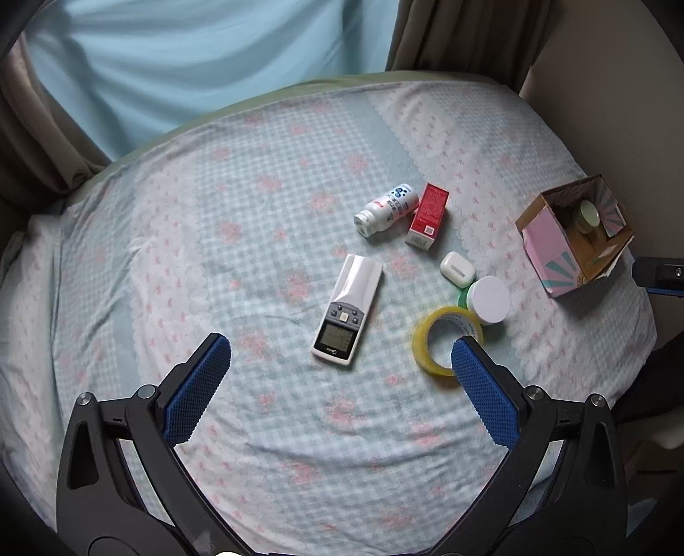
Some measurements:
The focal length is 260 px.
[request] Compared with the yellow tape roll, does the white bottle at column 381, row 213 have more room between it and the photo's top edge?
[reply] No
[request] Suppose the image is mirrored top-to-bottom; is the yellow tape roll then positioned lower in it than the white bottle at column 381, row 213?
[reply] No
